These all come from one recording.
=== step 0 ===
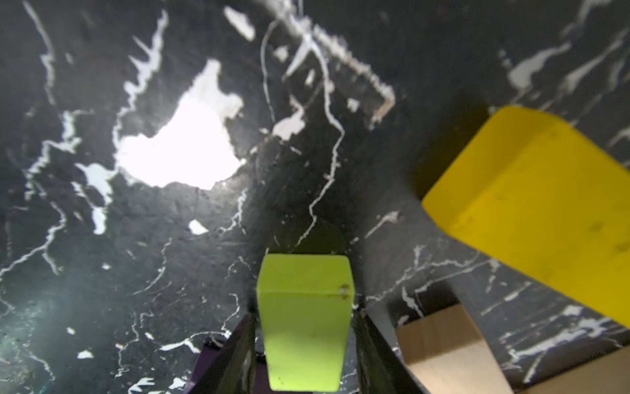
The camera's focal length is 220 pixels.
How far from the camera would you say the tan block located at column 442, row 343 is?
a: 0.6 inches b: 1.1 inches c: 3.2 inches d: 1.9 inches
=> c
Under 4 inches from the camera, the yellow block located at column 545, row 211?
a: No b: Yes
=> b
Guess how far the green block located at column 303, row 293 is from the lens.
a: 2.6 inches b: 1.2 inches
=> a
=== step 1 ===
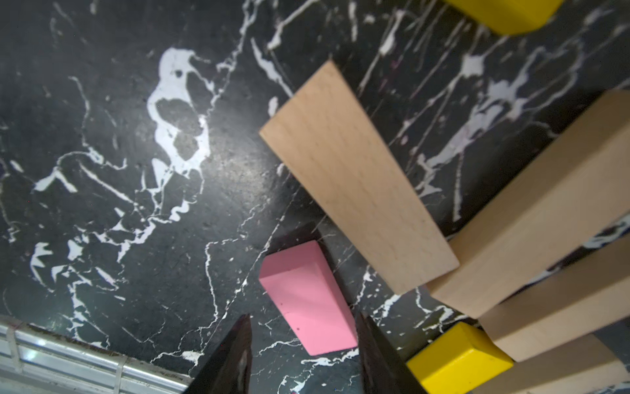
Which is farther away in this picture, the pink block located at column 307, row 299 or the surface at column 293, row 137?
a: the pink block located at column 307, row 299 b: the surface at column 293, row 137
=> a
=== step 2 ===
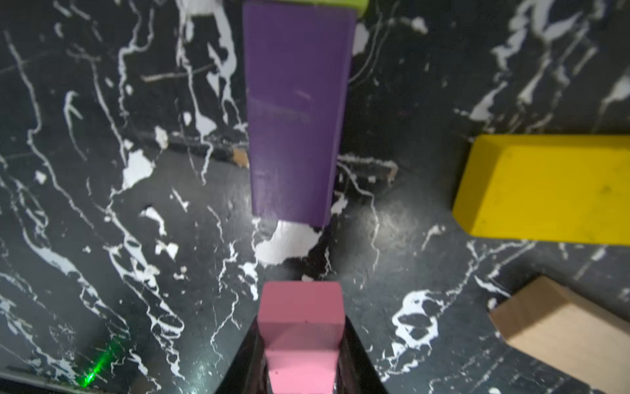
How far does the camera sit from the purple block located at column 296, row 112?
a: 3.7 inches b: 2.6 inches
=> b
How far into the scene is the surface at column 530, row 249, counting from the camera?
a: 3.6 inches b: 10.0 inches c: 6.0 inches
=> a
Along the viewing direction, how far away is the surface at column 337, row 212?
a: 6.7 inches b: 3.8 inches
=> b
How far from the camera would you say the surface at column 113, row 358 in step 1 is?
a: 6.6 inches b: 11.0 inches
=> a
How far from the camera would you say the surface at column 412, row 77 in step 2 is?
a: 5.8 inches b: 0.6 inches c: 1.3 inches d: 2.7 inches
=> d
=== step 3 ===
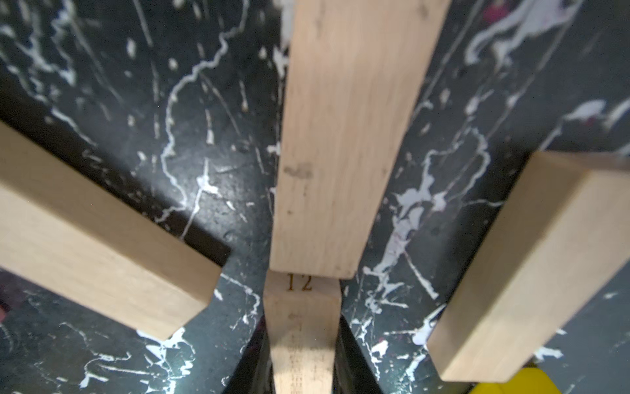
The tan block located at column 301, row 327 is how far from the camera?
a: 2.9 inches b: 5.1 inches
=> a
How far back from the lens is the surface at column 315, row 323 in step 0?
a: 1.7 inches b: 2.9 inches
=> b
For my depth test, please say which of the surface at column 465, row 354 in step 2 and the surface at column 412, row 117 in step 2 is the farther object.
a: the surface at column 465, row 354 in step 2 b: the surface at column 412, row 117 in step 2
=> a
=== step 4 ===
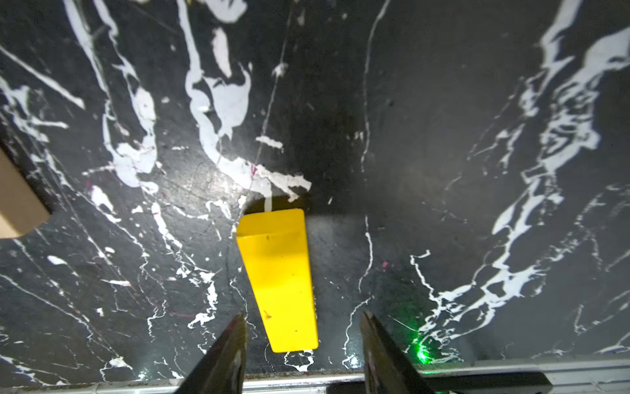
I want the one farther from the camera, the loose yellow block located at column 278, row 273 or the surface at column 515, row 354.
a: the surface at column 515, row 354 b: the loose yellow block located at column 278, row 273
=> a
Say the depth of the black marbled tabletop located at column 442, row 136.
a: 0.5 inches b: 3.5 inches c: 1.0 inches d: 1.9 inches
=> b
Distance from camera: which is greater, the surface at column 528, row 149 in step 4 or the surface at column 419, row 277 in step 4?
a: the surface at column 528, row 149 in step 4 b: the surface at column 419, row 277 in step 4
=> b
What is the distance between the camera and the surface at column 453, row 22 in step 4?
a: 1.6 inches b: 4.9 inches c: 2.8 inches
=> c
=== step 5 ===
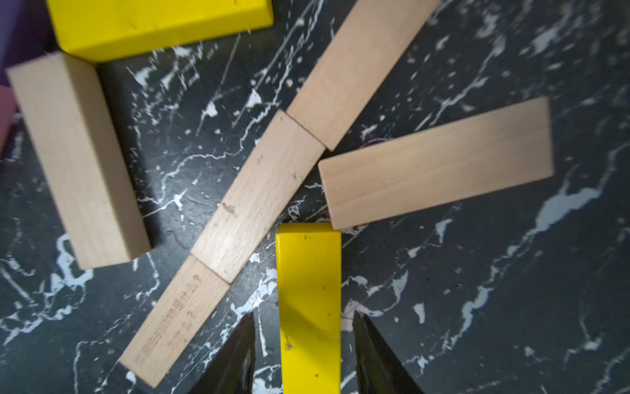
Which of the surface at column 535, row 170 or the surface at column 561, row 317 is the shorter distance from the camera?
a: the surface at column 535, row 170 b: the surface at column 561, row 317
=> a
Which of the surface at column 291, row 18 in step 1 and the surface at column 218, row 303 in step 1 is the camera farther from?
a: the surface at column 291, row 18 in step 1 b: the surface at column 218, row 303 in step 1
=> b
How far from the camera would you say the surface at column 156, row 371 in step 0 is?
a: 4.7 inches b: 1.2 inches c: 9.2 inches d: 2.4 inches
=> a
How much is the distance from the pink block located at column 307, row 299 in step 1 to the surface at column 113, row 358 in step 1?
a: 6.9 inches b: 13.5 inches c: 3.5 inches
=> a
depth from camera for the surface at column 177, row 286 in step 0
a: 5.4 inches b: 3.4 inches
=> b
